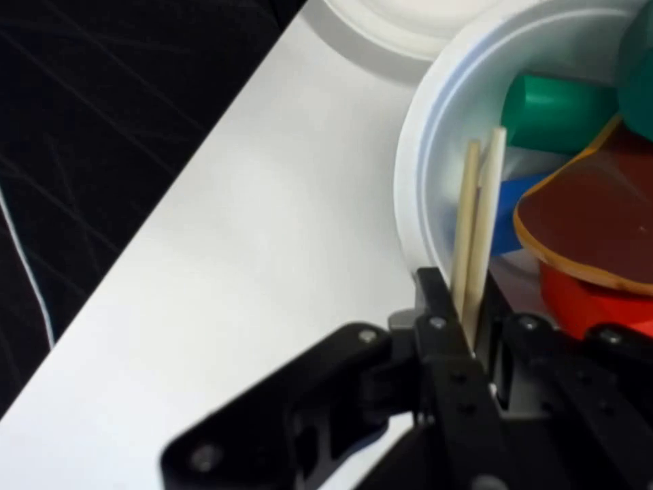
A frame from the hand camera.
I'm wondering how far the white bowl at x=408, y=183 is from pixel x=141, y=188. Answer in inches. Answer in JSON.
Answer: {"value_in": 35.4}
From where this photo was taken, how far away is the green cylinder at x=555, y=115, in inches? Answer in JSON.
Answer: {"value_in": 7.6}
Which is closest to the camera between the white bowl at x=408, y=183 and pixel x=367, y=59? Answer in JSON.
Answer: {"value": "white bowl at x=408, y=183"}
